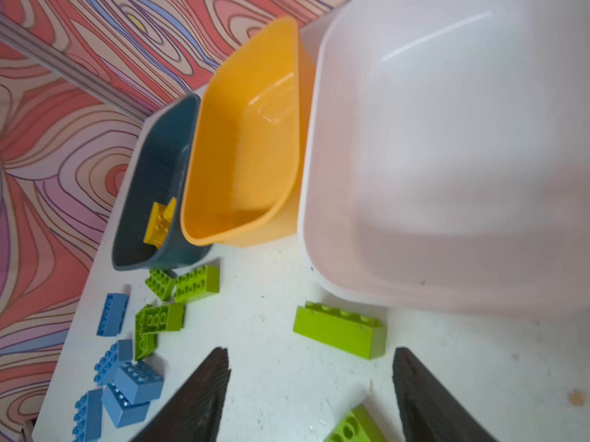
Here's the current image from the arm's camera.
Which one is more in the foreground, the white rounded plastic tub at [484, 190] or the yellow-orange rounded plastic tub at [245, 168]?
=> the white rounded plastic tub
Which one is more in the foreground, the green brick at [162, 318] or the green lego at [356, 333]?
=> the green lego
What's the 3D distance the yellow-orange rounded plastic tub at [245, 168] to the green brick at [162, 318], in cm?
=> 21.5 cm
